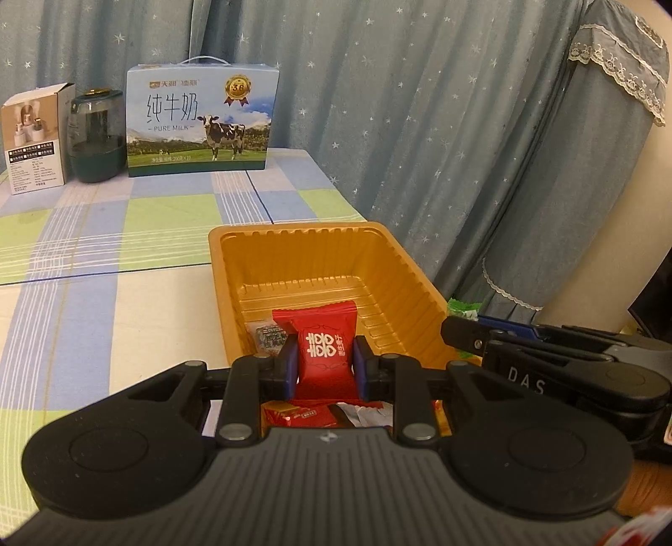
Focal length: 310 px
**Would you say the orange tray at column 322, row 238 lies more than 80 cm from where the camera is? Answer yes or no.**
no

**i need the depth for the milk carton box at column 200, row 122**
around 48.8 cm

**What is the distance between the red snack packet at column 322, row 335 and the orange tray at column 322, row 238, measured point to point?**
around 23.0 cm

